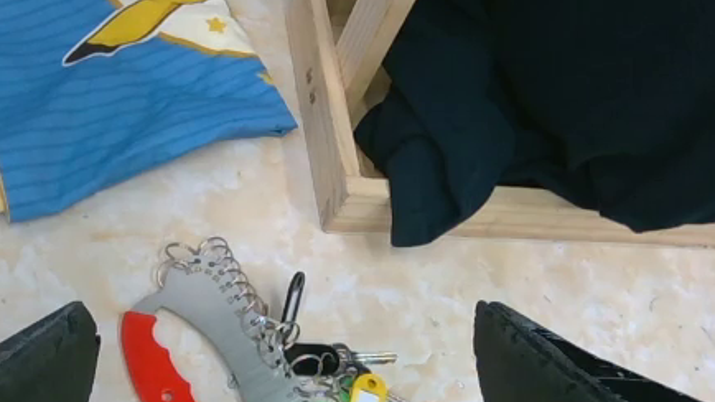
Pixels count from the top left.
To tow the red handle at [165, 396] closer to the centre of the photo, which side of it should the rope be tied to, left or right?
right
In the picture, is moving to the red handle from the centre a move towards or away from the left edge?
towards
